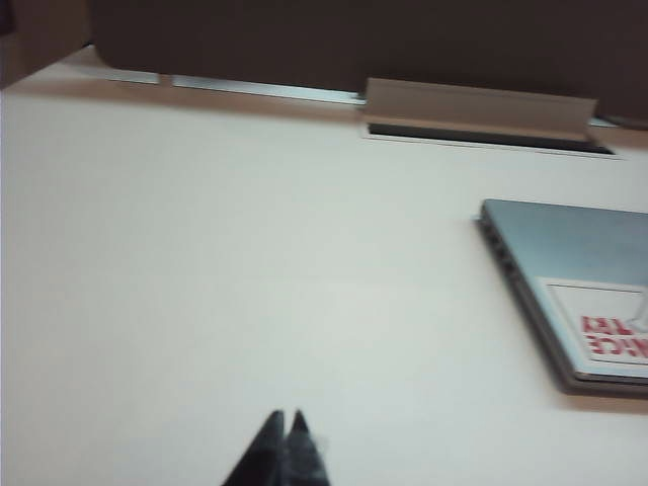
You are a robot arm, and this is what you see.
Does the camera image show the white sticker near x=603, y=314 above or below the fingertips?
above
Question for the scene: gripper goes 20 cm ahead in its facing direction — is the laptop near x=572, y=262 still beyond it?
yep
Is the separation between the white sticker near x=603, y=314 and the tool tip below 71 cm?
yep
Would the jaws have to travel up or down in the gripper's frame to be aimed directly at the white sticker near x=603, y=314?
down
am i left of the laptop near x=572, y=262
yep
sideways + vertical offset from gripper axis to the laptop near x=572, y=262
right by 20.6 cm, down by 12.0 cm
